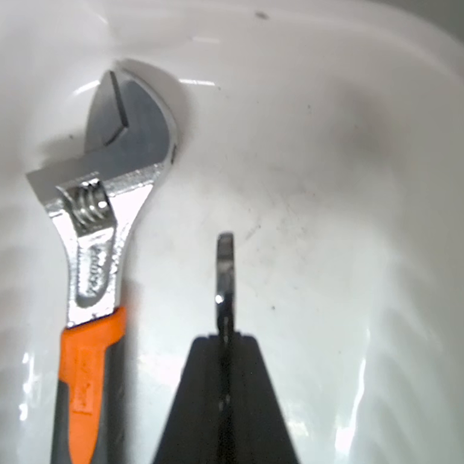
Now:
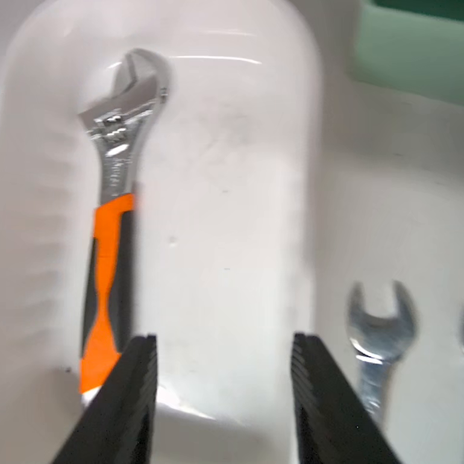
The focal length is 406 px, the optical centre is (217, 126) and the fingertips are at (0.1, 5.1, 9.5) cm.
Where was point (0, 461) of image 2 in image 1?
out of view
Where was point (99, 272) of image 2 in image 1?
[72, 436]
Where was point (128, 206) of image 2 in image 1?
[115, 333]
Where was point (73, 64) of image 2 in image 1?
[11, 89]
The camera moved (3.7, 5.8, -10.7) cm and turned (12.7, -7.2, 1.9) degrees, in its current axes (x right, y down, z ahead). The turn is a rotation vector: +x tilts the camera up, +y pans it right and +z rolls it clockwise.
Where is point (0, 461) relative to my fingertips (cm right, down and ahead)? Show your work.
Match in image 1: out of view, so can't triangulate
Estimated depth ≈ 20.5 cm
Right of the camera ≈ -11.0 cm
Down from the camera ≈ 15.8 cm
From the fingertips = (right, down, depth) - fingertips = (-11.0, 15.8, 20.5) - (0.1, 5.1, 9.5) = (-11.1, 10.7, 11.0) cm
Between the fingers? no
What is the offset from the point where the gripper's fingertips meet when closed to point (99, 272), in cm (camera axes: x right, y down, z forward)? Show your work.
Match in image 1: (72, 436)
Lens distortion: small
Without the rotation = (72, 436) rotated by (-12.7, 7.2, -1.9) degrees = (115, 598)
Shift in y = 598 - 272 = 326 px
Pixels from centre = 598 - 126 = 472 px
Depth = (focal length * move down - pixels from centre * move ahead) / shift = (406 * 5.8 - 472 * (-10.7)) / 326 = (2354.8 - (-5050.4)) / 326 = 7405.2 / 326 = 22.7 cm
Right of the camera ≈ -6.6 cm
Down from the camera ≈ 7.7 cm
From the fingertips = (right, down, depth) - fingertips = (-6.6, 7.7, 22.7) - (0.1, 5.1, 9.5) = (-6.7, 2.6, 13.2) cm
Between the fingers? no
